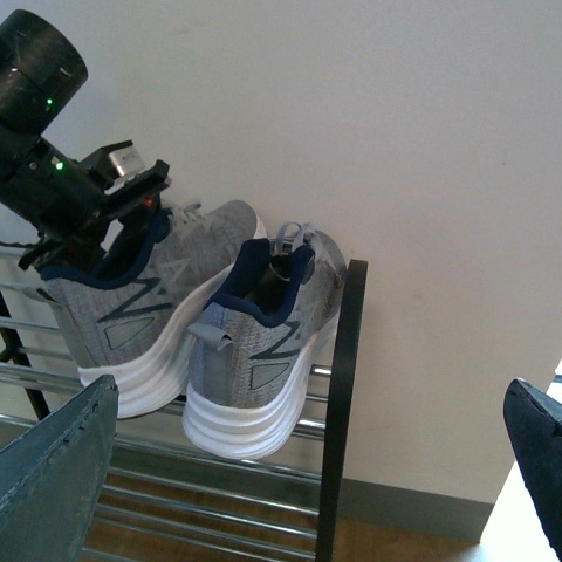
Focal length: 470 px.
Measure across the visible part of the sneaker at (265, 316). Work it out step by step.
True size: about 18.8 cm
Edges: (212, 452), (301, 226)
Apparent size = sqrt((301 - 212)^2 + (452 - 226)^2) = 243 px
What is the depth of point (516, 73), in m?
0.411
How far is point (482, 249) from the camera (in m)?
0.506
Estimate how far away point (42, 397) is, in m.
0.755
